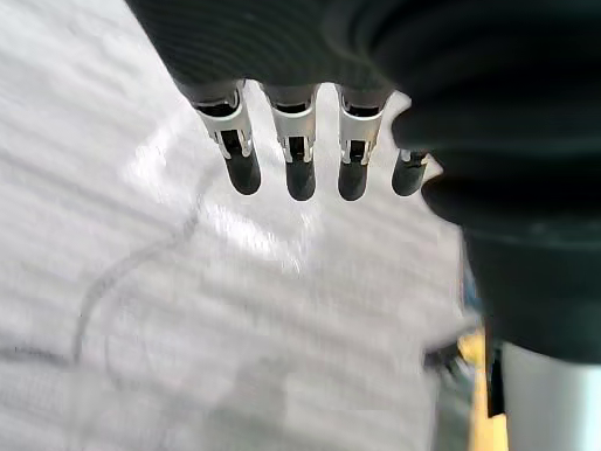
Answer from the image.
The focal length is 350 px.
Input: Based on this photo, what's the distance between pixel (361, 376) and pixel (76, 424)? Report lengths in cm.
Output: A straight line from pixel (361, 376) to pixel (76, 424) would be 41.2 cm long.
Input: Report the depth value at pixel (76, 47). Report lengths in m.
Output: From where the picture was taken, pixel (76, 47) is about 0.846 m away.
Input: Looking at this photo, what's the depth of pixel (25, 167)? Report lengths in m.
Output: The z-distance from the camera to pixel (25, 167) is 0.640 m.
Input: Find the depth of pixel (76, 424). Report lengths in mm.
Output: Pixel (76, 424) appears at a camera distance of 455 mm.
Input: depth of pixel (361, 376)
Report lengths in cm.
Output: The estimated depth of pixel (361, 376) from the camera is 58.5 cm.
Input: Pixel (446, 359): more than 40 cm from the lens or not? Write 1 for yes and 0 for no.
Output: 1
